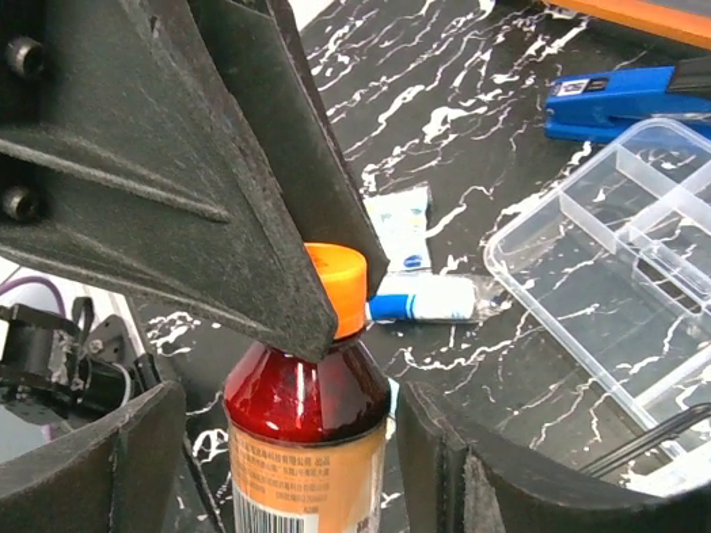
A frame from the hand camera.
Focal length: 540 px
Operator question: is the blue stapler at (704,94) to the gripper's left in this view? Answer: Nope
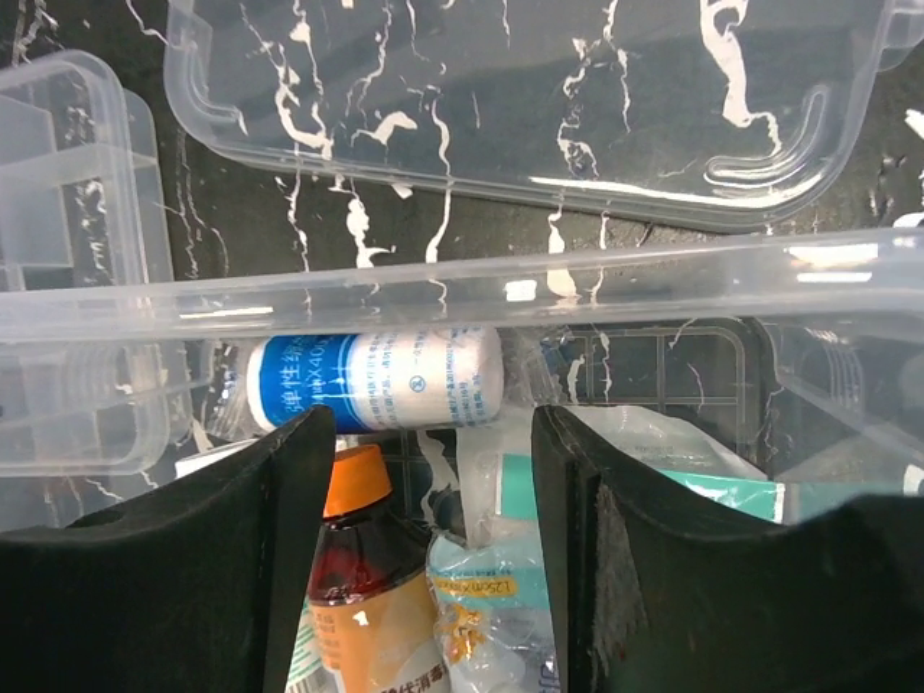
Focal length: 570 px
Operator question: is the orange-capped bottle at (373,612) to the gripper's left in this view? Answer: Yep
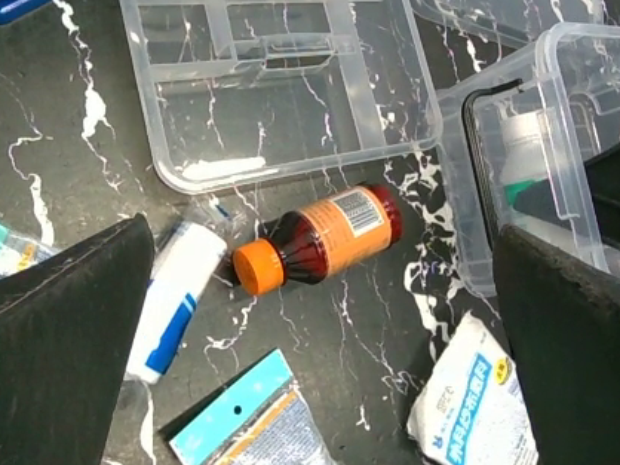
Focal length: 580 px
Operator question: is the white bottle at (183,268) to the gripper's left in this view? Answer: Yep
